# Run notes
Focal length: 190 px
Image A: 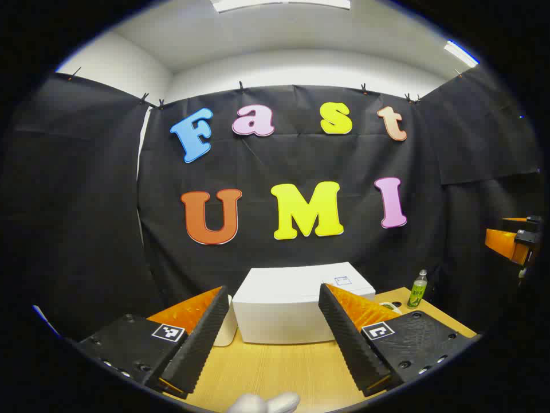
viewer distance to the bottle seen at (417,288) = 18.2in
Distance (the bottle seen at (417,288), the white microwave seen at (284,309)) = 20.5in
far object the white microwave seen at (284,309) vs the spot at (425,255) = The spot at (425,255)
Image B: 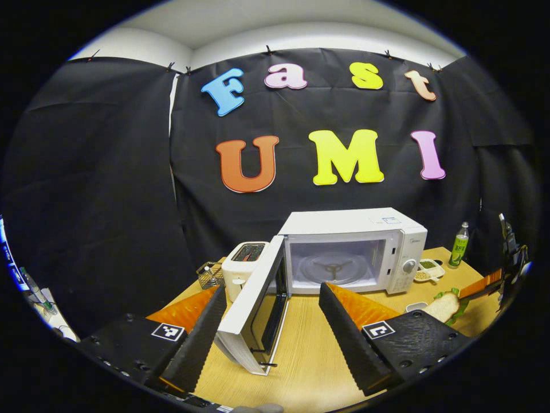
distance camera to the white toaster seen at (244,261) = 19.1in
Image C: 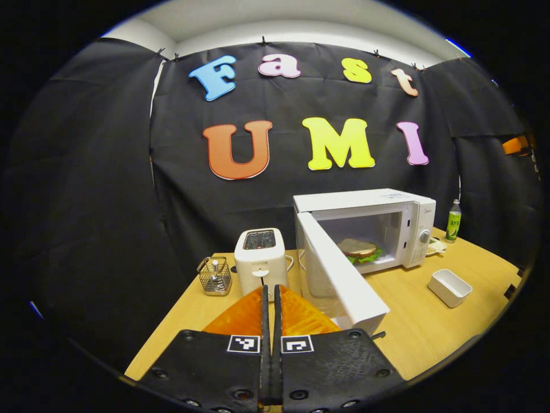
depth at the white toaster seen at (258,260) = 14.7in
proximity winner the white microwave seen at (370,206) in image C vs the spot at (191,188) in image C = The white microwave seen at (370,206) in image C
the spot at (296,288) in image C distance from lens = 18.3in
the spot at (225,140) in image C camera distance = 29.0in
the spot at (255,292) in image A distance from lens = 18.5in
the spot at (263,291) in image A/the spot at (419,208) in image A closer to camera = The spot at (263,291) in image A
